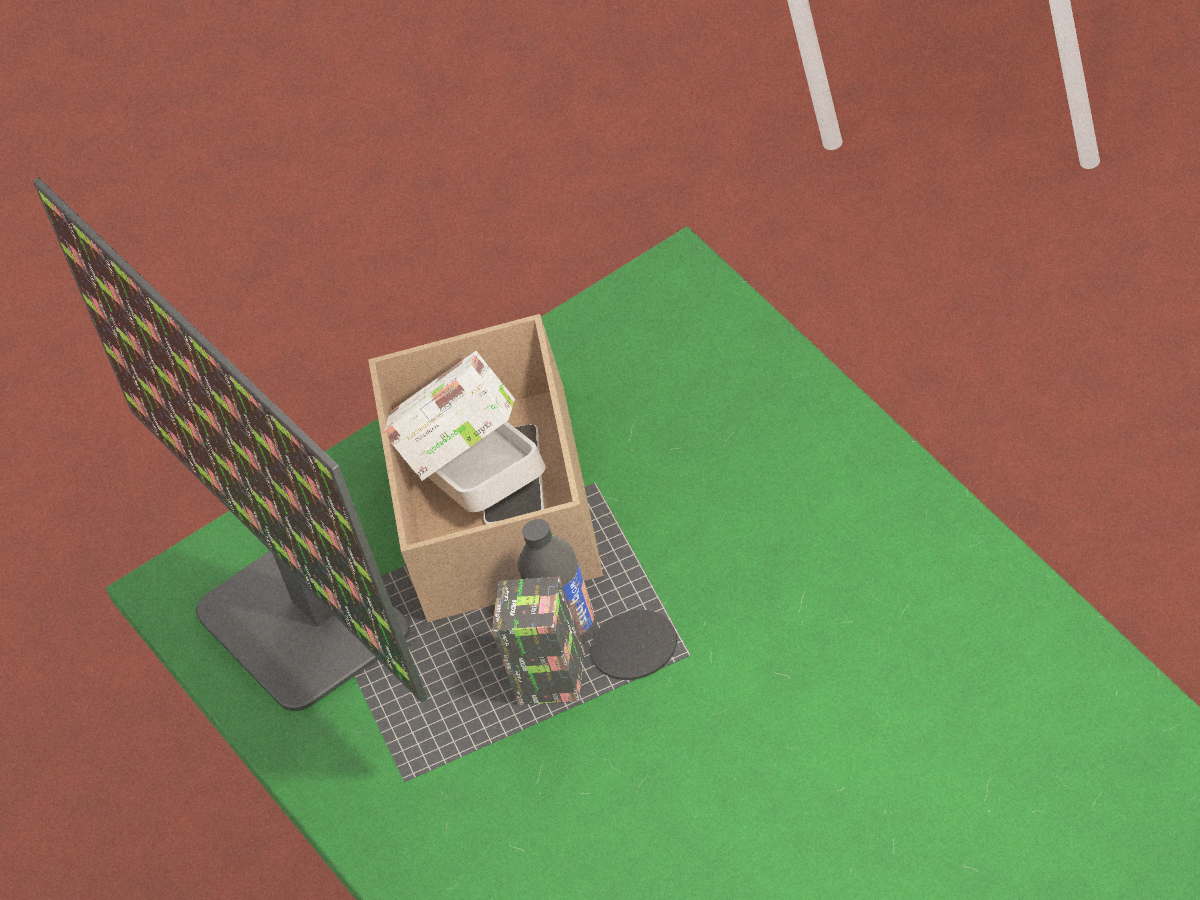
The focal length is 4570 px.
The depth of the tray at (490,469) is 5.10 metres.
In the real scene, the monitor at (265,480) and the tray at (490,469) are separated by 0.39 metres, point to point.
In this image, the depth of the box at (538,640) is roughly 4.83 metres.
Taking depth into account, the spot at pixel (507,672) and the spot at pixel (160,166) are 2.12 metres apart.
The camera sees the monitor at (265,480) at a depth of 4.78 metres.
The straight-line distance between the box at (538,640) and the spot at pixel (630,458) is 0.36 metres.
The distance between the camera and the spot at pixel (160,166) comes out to 6.81 metres.
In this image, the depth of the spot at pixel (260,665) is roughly 5.02 metres.
